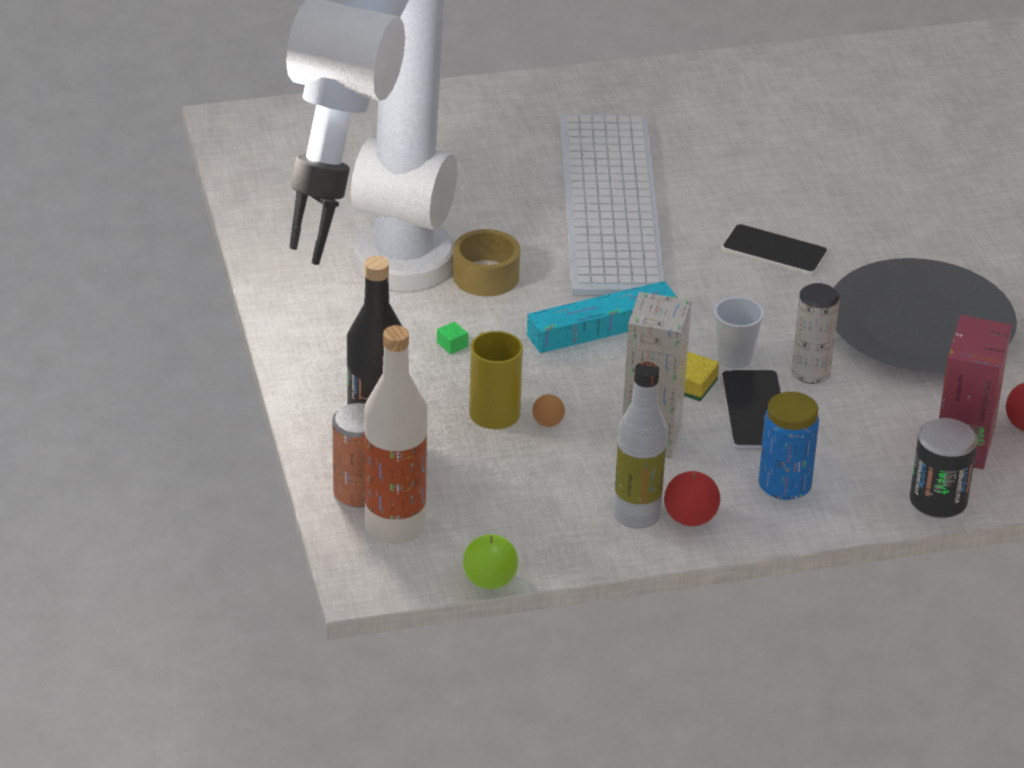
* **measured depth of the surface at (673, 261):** 424 cm
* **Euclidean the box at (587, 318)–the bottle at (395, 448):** 50 cm
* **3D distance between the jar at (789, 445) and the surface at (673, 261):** 54 cm
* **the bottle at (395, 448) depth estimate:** 366 cm
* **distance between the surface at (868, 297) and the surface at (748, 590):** 99 cm
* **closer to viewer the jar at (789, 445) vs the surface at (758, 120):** the jar at (789, 445)
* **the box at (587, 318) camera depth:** 407 cm
